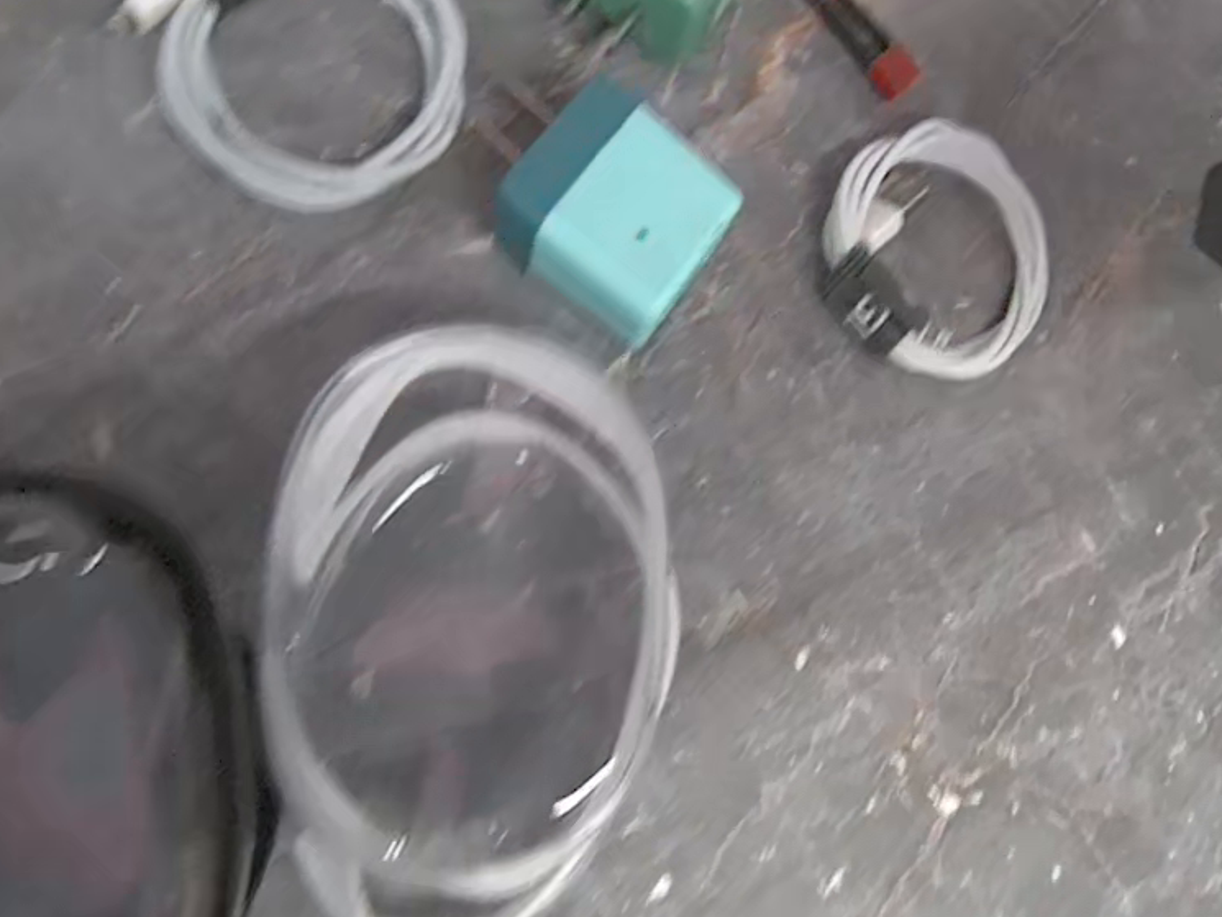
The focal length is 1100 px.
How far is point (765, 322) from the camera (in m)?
0.284
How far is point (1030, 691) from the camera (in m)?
0.280
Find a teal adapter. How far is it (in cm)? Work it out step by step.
Pixel: (615, 209)
Endpoints: (533, 145), (698, 273)
Apparent size = sqrt((698 - 533)**2 + (273 - 145)**2) = 209 px
True size ~ 4.5 cm
Depth = focal length * true size / apparent size = 1100 * 4.5 / 209 = 23.7 cm
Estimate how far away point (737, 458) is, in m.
0.272
